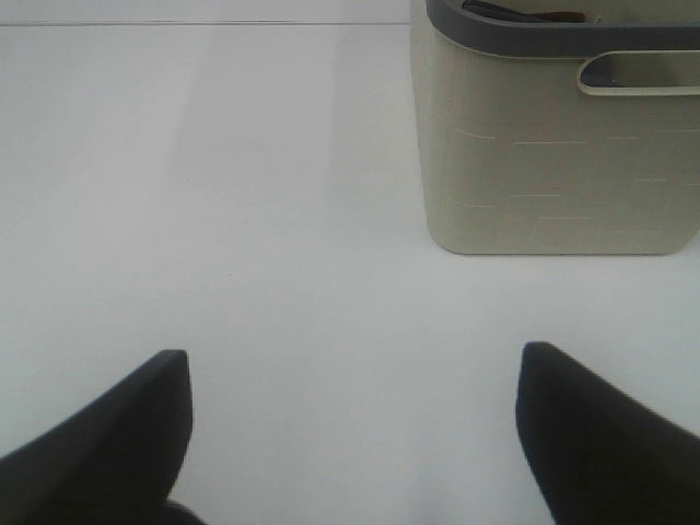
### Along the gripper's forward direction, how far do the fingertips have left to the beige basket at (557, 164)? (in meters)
0.25 m

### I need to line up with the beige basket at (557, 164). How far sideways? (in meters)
0.14 m right

